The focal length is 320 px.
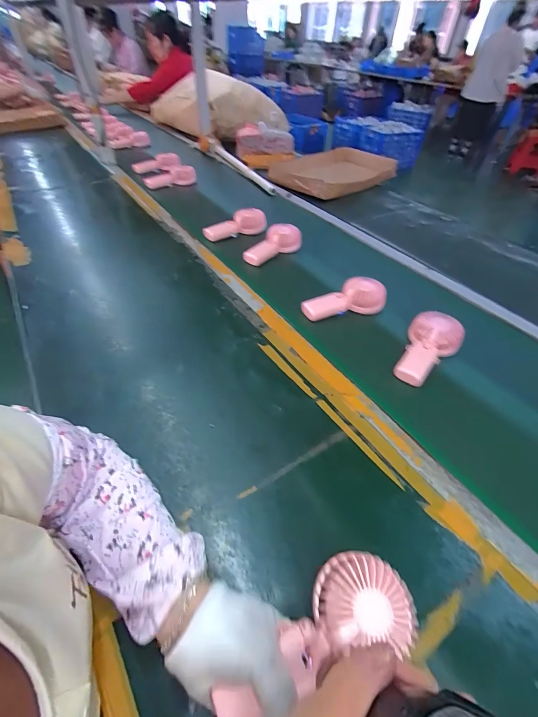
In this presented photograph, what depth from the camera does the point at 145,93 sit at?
179.8 centimetres

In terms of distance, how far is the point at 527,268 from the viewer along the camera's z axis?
2.853 ft

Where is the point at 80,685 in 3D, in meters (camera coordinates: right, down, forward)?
(-0.134, 0.233, 0.227)

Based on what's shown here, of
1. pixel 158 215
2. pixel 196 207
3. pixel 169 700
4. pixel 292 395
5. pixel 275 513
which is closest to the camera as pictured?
pixel 169 700

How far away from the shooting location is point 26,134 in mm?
1421

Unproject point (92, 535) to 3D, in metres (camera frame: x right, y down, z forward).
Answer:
(-0.172, 0.173, 0.311)

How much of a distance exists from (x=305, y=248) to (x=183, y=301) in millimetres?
389

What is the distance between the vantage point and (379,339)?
658 millimetres

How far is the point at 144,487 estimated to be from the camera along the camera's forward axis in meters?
0.345

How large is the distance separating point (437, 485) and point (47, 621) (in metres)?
0.424

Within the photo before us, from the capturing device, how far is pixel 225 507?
1.285ft

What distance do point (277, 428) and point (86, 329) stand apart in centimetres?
43.2

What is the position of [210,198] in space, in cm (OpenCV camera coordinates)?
(-21.0, -57.6, 114.9)

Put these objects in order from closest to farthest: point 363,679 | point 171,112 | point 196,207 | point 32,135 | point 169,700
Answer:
point 363,679 < point 169,700 < point 196,207 < point 32,135 < point 171,112

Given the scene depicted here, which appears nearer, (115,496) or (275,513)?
(115,496)

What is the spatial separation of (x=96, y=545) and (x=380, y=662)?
0.271 metres

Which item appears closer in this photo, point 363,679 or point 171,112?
point 363,679

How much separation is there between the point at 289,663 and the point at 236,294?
1.980ft

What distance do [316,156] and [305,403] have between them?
1.266m

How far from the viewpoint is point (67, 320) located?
0.636 meters

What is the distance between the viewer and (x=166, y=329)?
2.057 ft

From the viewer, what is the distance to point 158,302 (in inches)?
27.03

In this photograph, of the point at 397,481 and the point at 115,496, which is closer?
the point at 115,496
